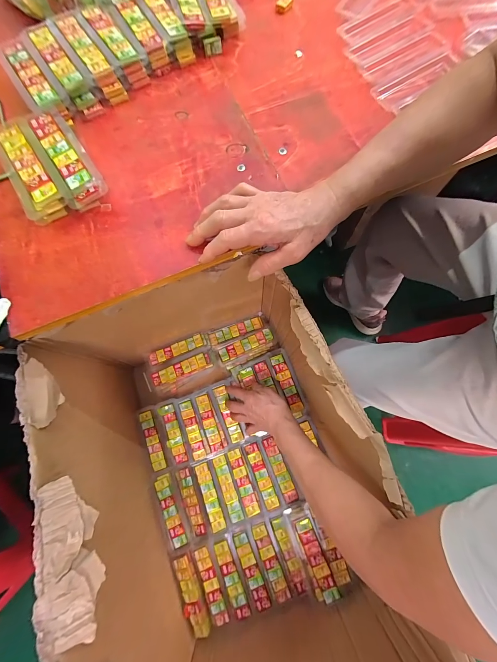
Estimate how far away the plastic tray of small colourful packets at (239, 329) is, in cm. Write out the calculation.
Edge pixels: (209, 341), (263, 321)
Physical size ~ 13.0 cm
Size in pixels = sqrt((263 - 209)**2 + (341 - 321)**2) = 58 px
Focal length ~ 260 px
Distance from the camera = focal length * physical size / size in pixels = 260 * 13.0 / 58 = 58.3 cm
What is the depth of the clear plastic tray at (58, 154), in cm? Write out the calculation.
Edge pixels: (36, 114), (94, 207)
Physical size ~ 13.0 cm
Size in pixels = sqrt((94 - 36)**2 + (207 - 114)**2) = 110 px
Distance from the camera = focal length * physical size / size in pixels = 260 * 13.0 / 110 = 30.7 cm
